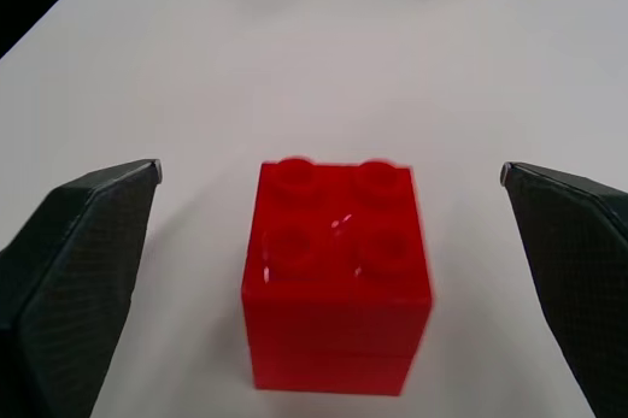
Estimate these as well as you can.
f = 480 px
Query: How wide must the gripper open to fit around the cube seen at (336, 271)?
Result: about 31 millimeters
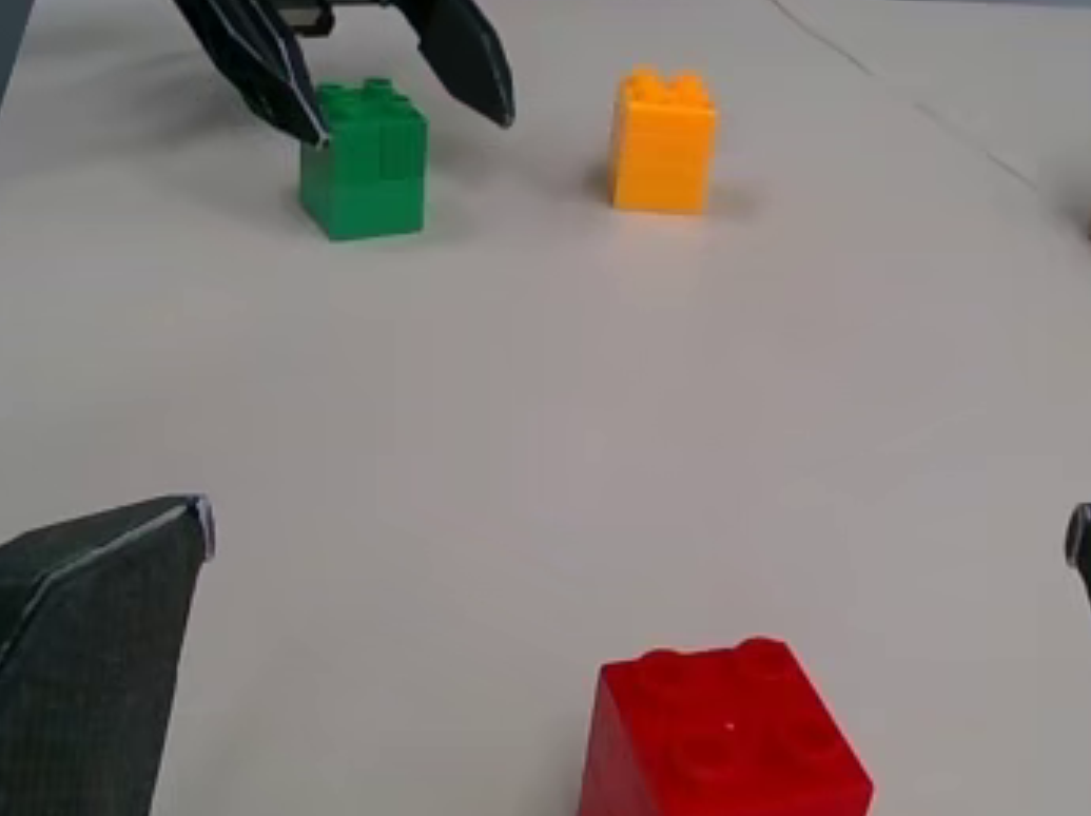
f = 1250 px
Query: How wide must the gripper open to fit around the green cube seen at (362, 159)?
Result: about 38 millimeters
